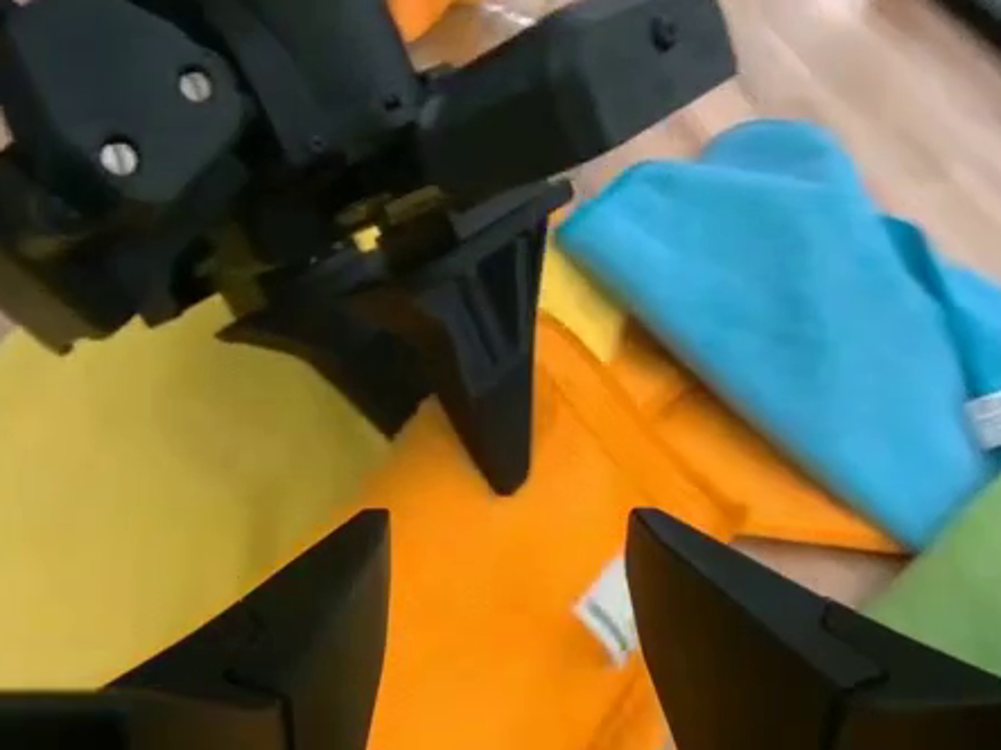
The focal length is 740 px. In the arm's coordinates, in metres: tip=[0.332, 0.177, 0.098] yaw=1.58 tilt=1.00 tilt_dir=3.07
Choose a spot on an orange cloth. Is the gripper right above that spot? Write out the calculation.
Orange cloth: pixel (518, 724)
Going straight down, the gripper lands at: (444, 718)
Offset right in the picture ~ 0.020 m
Offset up in the picture ~ 0.000 m
Picture right, in the arm's axes = (cos(yaw), sin(yaw)) = (cos(1.58), sin(1.58)) = (-0.009, 1.000)
Picture up, in the arm's axes = (-sin(yaw), cos(yaw)) = (-1.000, -0.009)
Move = offset right * picture right + offset up * picture up = 0.020 * (-0.009, 1.000) + 0.000 * (-1.000, -0.009) = (0.000, 0.020) m
Goal = tip + move = (0.332, 0.177) + (0.000, 0.020) = (0.332, 0.197) m
Distance to move = sqrt(0.000**2 + 0.020**2) = 0.02000 m
Lined up (within 0.02 m)? 0.02000 >= 0.02, so no
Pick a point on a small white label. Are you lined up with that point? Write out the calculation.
Small white label: pixel (604, 608)
Going straight down, the gripper lands at: (444, 718)
Offset right in the picture ~ 0.045 m
Offset up in the picture ~ 0.031 m
Picture right, in the arm's axes = (cos(yaw), sin(yaw)) = (cos(1.58), sin(1.58)) = (-0.009, 1.000)
Picture up, in the arm's axes = (-sin(yaw), cos(yaw)) = (-1.000, -0.009)
Move = offset right * picture right + offset up * picture up = 0.045 * (-0.009, 1.000) + 0.031 * (-1.000, -0.009) = (-0.031, 0.045) m
Goal = tip + move = (0.332, 0.177) + (-0.031, 0.045) = (0.301, 0.222) m
Distance to move = sqrt((-0.031)**2 + 0.045**2) = 0.055 m
Lined up (within 0.02 m)? 0.055 >= 0.02, so no
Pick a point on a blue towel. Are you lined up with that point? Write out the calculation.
Blue towel: pixel (886, 362)
Going straight down, the gripper lands at: (444, 718)
Offset right in the picture ~ 0.170 m
Offset up in the picture ~ 0.135 m
Picture right, in the arm's axes = (cos(yaw), sin(yaw)) = (cos(1.58), sin(1.58)) = (-0.009, 1.000)
Picture up, in the arm's axes = (-sin(yaw), cos(yaw)) = (-1.000, -0.009)
Move = offset right * picture right + offset up * picture up = 0.170 * (-0.009, 1.000) + 0.135 * (-1.000, -0.009) = (-0.137, 0.169) m
Goal = tip + move = (0.332, 0.177) + (-0.137, 0.169) = (0.195, 0.346) m
Distance to move = sqrt((-0.137)**2 + 0.169**2) = 0.218 m
Lined up (within 0.02 m)? 0.218 >= 0.02, so no
